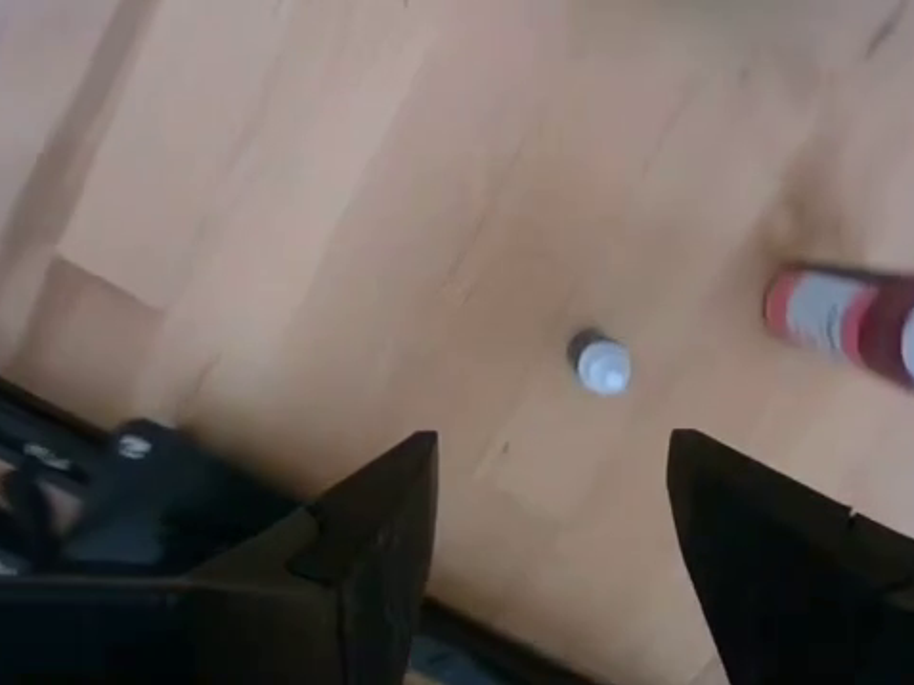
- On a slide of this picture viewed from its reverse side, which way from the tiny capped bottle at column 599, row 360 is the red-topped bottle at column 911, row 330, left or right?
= left
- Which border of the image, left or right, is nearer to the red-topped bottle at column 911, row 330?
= right
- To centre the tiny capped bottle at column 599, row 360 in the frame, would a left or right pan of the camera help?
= right
